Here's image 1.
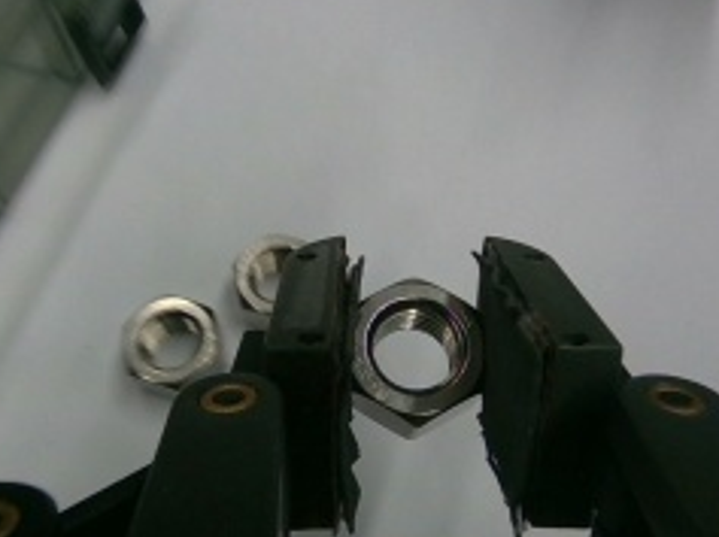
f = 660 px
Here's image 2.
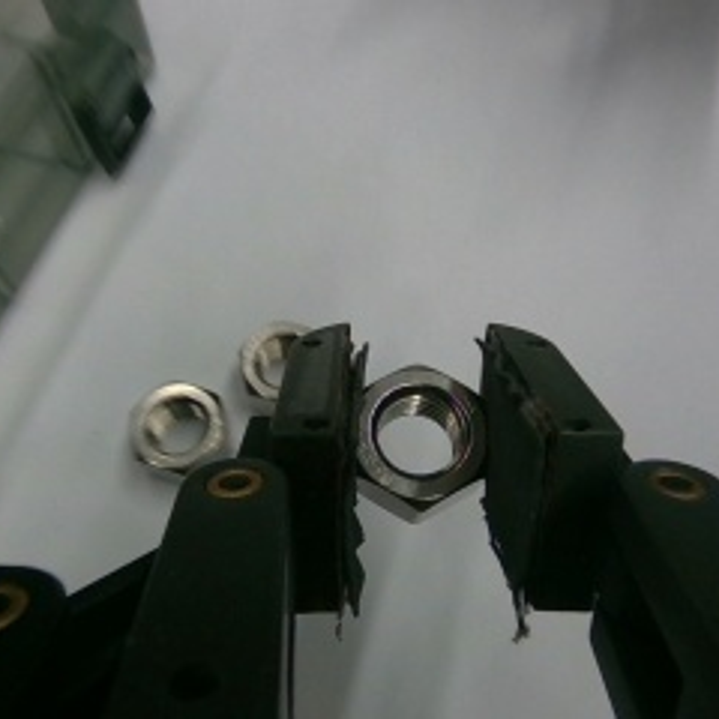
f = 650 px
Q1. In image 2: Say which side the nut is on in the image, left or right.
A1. left

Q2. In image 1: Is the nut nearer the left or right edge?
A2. left

